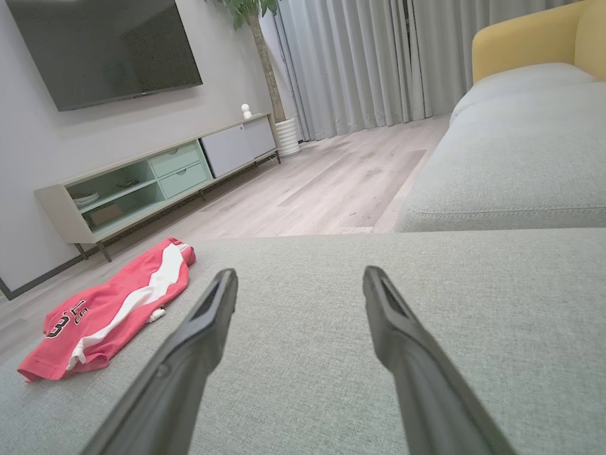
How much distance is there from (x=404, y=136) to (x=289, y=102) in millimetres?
1698

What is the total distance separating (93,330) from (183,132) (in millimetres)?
2611

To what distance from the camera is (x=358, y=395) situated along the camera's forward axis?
0.198m

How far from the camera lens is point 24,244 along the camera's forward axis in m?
1.728

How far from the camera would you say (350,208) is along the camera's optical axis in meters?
1.586

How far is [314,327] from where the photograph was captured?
269 mm

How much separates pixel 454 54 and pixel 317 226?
2670 mm

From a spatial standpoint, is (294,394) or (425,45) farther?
(425,45)

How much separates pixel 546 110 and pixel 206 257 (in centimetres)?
92.8

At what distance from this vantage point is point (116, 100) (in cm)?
214.2

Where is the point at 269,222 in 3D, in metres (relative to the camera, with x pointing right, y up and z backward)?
(-0.185, 0.028, -1.729)

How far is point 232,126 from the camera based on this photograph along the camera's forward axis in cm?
265.6

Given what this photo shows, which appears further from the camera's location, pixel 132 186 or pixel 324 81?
pixel 324 81

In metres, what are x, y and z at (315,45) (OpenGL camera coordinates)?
(0.142, 2.030, -3.616)

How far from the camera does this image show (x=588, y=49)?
164.1cm

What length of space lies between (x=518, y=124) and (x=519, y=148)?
0.192 meters

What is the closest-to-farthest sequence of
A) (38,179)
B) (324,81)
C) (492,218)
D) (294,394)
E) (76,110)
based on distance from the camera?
(294,394), (492,218), (38,179), (76,110), (324,81)

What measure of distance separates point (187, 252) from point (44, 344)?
8.41 inches

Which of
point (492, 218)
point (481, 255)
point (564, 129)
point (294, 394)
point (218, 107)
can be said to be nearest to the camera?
point (294, 394)

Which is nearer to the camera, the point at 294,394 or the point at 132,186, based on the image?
the point at 294,394

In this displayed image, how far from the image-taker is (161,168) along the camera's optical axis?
6.925 feet

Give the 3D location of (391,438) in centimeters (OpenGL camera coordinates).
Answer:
(5.1, -12.1, -16.9)

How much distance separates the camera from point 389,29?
3.235 m
